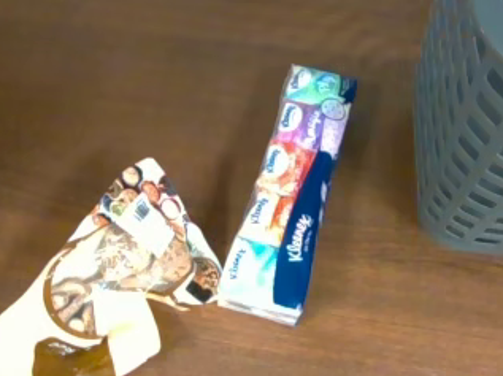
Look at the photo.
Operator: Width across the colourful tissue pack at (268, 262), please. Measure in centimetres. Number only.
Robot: 6.4
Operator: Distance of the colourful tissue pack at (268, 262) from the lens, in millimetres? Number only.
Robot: 440
